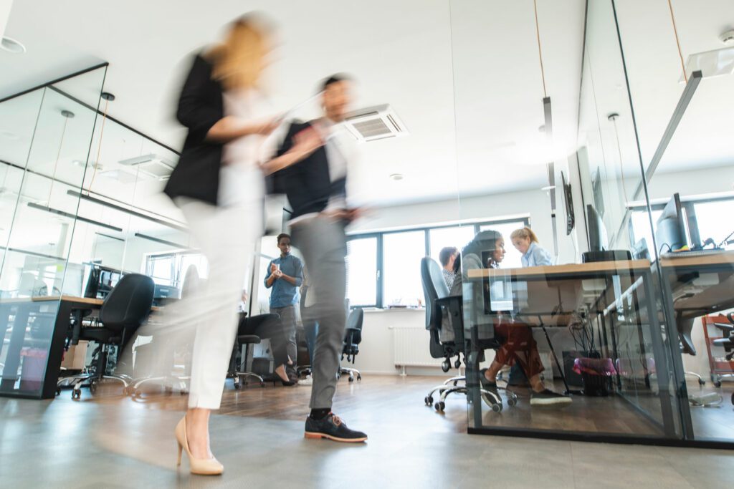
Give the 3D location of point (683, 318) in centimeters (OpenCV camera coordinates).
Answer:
(127, 30, 173)

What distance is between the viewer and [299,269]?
436cm

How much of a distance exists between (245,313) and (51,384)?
2.23 meters

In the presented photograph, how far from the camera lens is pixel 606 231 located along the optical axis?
239 centimetres

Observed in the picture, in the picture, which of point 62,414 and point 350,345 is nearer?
point 62,414

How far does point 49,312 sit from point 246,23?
2965 mm

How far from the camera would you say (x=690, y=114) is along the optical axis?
2.40 m

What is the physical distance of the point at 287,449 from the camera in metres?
1.33

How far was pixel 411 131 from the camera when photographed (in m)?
4.73

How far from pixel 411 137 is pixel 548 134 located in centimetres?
230

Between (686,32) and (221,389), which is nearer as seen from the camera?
(221,389)

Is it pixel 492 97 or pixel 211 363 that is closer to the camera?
pixel 211 363

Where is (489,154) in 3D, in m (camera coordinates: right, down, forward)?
(0.76, -0.56, 2.68)

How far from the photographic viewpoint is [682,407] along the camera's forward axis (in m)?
1.48

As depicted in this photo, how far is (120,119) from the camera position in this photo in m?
4.45

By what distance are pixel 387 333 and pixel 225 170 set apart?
5580 mm

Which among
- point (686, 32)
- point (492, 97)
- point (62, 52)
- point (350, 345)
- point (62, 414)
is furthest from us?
point (350, 345)

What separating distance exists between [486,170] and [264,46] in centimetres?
135

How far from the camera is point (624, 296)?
71.2 inches

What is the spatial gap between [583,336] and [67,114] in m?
4.80

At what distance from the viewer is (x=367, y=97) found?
13.5 feet

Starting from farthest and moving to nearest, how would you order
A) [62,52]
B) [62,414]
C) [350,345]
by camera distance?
[350,345], [62,52], [62,414]

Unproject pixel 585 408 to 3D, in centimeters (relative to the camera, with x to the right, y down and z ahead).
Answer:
(99, 74, 194)
